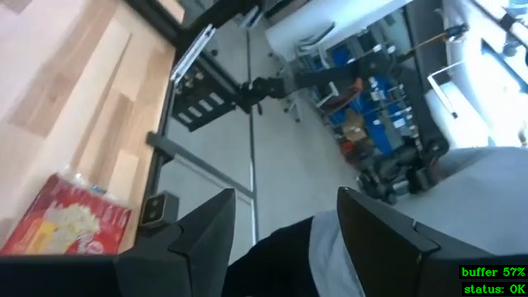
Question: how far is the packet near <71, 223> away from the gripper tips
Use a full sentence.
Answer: Measured at the fingertips, my distance to the packet near <71, 223> is 30.1 centimeters.

